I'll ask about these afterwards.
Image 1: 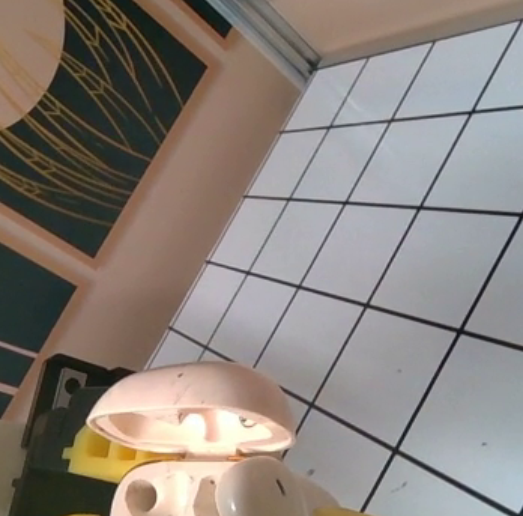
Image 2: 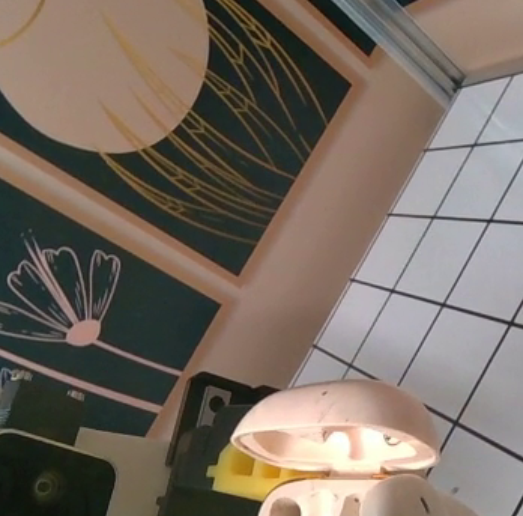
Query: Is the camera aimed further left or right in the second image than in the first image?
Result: left
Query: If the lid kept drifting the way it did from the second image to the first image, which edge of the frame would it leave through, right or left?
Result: left
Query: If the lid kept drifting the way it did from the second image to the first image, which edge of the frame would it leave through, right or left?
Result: left
